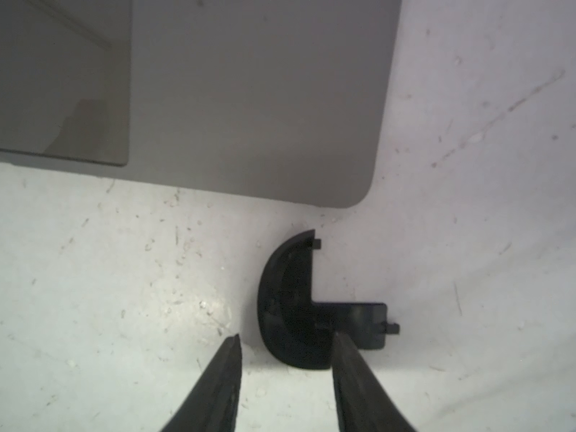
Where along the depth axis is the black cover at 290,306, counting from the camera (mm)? Approximately 102 millimeters.
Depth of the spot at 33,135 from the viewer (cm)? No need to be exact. I'd estimate 8 centimeters.
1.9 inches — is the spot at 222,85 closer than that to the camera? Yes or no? No.
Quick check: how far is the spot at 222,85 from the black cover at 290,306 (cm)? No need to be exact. I'd say 8 centimeters.
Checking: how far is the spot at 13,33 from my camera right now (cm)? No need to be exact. Roughly 8 centimeters.
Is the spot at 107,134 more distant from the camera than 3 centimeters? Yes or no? Yes.
